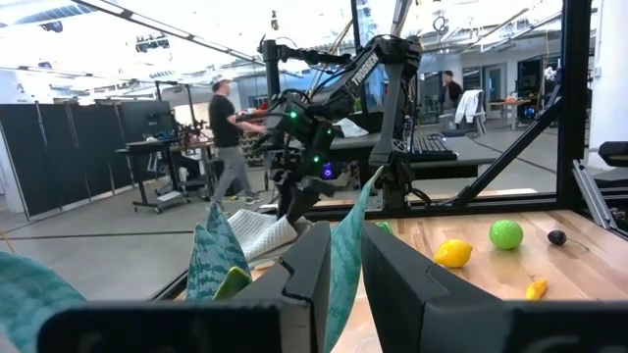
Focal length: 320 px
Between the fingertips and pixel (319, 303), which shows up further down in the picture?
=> pixel (319, 303)
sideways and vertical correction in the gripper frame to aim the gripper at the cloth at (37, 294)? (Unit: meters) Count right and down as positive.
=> (-0.135, 0.041)
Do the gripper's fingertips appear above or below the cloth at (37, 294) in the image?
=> above
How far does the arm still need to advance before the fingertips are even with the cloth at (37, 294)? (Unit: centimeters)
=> 1.8
